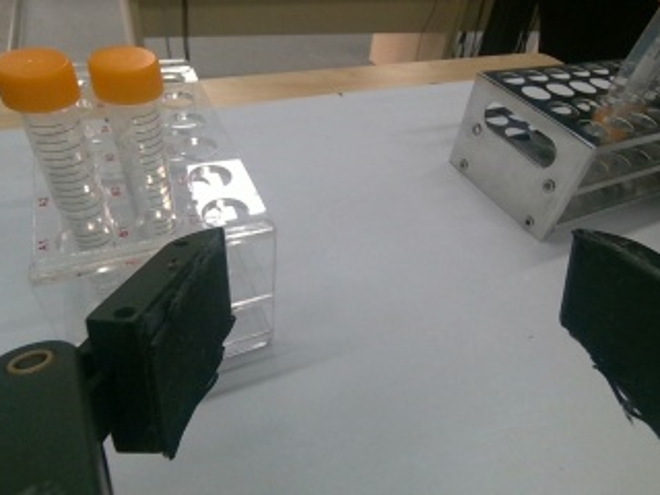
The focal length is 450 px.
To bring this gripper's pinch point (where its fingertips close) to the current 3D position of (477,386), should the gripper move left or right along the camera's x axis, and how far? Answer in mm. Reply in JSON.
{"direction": "right", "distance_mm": 55}

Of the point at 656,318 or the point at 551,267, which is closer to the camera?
the point at 656,318

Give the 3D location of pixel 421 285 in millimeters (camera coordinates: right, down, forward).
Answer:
(52, 22, 252)

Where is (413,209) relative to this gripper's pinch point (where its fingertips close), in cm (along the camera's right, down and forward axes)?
(4.2, -2.8, 19.2)

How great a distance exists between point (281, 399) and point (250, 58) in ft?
7.327

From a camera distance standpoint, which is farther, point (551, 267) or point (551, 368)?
point (551, 267)

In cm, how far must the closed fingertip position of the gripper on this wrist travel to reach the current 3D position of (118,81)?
9.8

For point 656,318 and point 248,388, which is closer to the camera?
point 656,318

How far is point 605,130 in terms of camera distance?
0.256 meters

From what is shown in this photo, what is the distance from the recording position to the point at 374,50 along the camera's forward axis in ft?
7.478

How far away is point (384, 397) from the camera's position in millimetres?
199

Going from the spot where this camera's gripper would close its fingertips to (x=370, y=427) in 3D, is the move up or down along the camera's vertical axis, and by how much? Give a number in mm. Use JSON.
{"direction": "down", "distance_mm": 74}

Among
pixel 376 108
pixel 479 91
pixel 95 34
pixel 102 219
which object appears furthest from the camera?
pixel 95 34

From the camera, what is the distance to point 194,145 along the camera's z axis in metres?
0.206

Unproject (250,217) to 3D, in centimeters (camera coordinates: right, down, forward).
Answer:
(-2.9, -1.1, 16.9)

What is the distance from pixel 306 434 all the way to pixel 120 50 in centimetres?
15.6

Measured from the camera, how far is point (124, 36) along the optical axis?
2.188 m

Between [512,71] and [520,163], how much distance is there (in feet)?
0.245

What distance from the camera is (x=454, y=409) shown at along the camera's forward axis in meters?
0.198

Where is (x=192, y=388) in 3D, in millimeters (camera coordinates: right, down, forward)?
(-24, 24, 78)

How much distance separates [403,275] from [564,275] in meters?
0.104

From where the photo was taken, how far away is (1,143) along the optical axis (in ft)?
1.010

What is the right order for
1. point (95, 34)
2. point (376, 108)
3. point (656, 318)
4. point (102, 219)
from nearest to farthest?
point (656, 318) < point (102, 219) < point (376, 108) < point (95, 34)

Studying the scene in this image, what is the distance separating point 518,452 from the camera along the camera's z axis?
7.33 inches

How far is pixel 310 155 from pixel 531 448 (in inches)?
9.39

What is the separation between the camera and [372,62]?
7.439ft

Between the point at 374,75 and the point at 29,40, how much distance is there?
2.187 m
